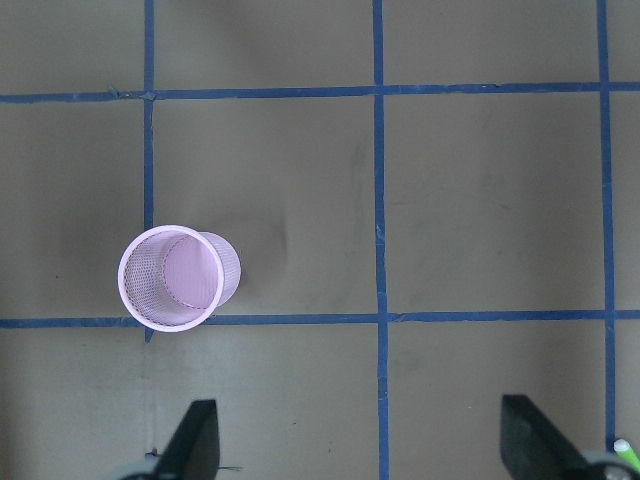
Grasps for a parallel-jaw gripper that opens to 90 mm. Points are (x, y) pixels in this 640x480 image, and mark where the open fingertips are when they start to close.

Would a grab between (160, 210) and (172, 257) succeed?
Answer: Yes

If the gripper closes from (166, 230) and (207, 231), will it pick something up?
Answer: No

